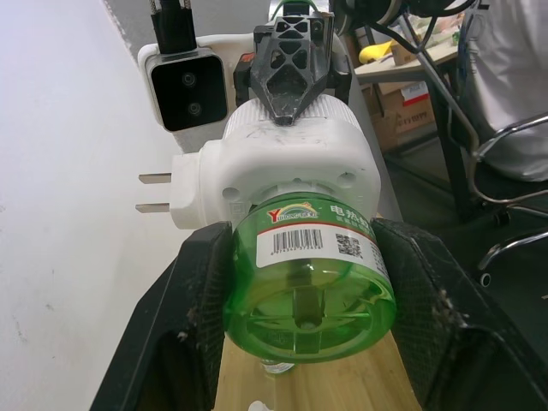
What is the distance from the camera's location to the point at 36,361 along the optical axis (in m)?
0.218

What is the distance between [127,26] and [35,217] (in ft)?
1.767

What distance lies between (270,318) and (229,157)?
50 millimetres

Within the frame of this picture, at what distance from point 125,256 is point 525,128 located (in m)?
0.941

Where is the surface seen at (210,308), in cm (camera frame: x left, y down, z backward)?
(1.2, 2.0, -6.7)

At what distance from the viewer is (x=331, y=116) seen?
0.378 ft

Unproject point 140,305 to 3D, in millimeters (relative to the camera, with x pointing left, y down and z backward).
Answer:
(24, 19, -64)

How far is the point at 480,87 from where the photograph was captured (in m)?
0.869

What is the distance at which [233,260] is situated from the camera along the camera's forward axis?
82mm

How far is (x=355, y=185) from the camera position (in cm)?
10.5

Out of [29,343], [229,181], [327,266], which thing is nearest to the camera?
[327,266]

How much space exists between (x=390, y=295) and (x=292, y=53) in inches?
3.82

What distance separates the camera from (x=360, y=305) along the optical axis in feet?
0.247

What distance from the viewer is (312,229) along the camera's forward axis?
0.253 ft

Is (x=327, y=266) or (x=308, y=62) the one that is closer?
(x=327, y=266)

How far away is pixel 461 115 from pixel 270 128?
970 mm

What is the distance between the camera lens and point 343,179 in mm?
106

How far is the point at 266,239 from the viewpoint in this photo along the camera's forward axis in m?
0.078

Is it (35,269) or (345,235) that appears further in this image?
(35,269)

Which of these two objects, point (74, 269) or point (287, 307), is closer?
point (287, 307)

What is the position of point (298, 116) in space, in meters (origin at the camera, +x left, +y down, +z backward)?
(-0.010, -0.030, -0.114)

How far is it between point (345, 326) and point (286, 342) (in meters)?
0.015

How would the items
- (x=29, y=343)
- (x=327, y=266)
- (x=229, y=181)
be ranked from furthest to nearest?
(x=29, y=343), (x=229, y=181), (x=327, y=266)
